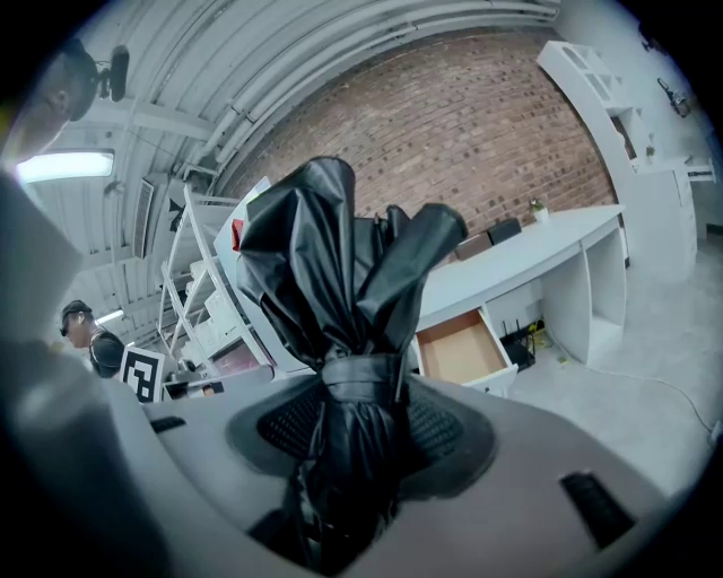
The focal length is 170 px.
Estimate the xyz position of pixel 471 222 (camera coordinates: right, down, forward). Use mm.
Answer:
(686, -433, 938)

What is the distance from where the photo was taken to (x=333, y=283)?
85 millimetres

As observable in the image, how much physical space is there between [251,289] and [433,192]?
118.0 centimetres

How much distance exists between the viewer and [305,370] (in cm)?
78.2

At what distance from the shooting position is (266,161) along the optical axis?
1.174 m

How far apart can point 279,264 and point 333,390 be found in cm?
7.5

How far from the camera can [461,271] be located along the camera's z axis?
77.1cm

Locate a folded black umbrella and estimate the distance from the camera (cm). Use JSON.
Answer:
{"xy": [338, 316], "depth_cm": 8.6}

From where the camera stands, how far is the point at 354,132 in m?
0.953

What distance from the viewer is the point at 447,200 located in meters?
0.941

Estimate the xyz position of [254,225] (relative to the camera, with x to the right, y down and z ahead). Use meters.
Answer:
(-0.063, -0.038, 0.084)

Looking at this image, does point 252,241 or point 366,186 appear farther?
point 366,186

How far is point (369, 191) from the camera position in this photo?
41.34 inches

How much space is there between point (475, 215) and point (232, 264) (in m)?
1.429

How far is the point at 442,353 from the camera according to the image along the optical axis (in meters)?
0.665

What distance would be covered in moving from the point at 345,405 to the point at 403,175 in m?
1.231

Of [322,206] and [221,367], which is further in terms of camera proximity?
[221,367]
